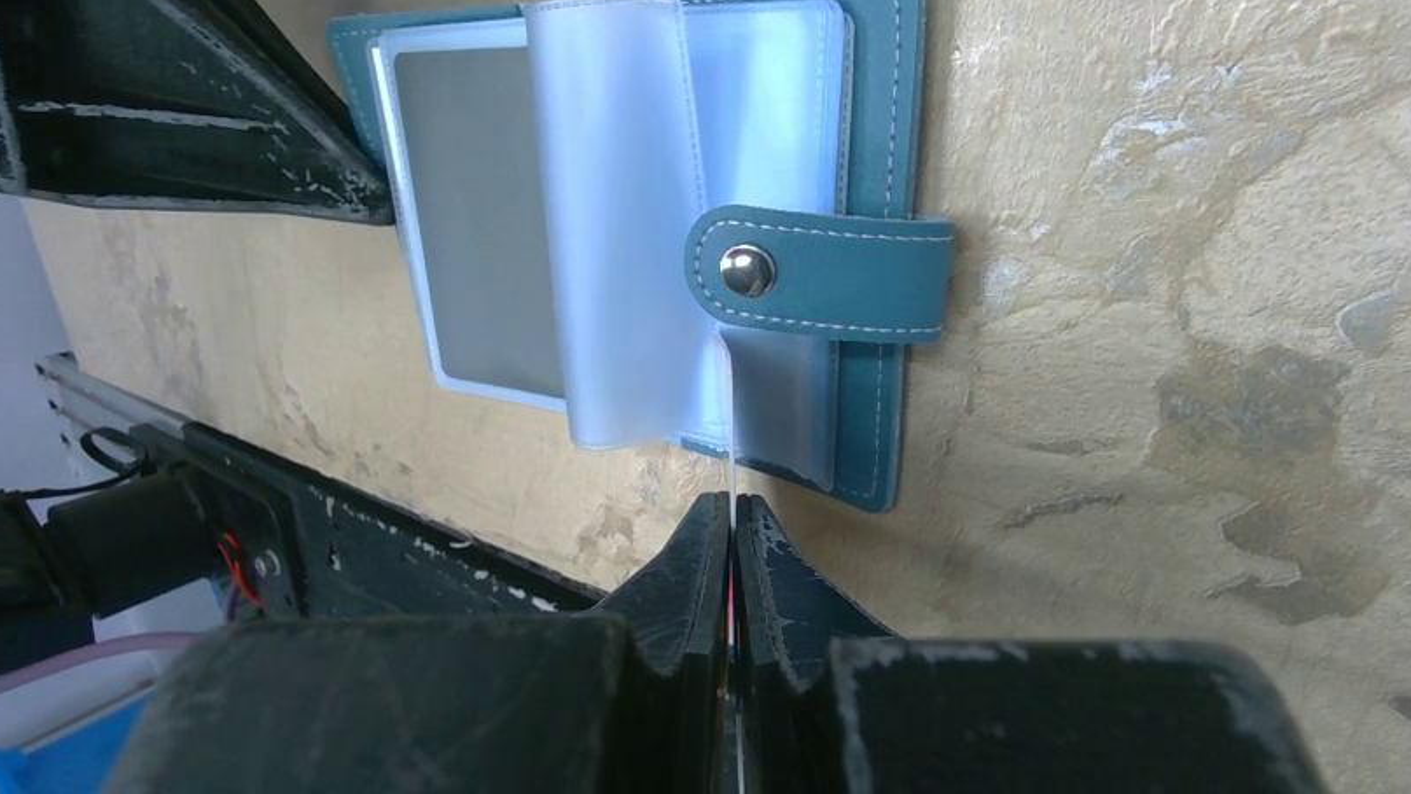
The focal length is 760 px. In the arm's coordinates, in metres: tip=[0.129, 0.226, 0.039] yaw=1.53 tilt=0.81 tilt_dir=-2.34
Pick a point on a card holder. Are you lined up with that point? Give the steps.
Card holder: at (682, 77)
Spot straight below the gripper: (807, 476)
Error right in the picture ~ -0.024 m
Error up in the picture ~ 0.082 m
Picture right, in the arm's axes = (cos(yaw), sin(yaw)) = (cos(1.53), sin(1.53)) = (0.041, 0.999)
Picture up, in the arm's axes = (-sin(yaw), cos(yaw)) = (-0.999, 0.041)
Move = error right * picture right + error up * picture up = -0.024 * (0.041, 0.999) + 0.082 * (-0.999, 0.041) = (-0.083, -0.021) m
Goal = tip + move = (0.129, 0.226) + (-0.083, -0.021) = (0.046, 0.205) m
Distance to move = sqrt((-0.083)**2 + (-0.021)**2) = 0.086 m
Lined up (within 0.02 m)? 0.086 >= 0.02, so no
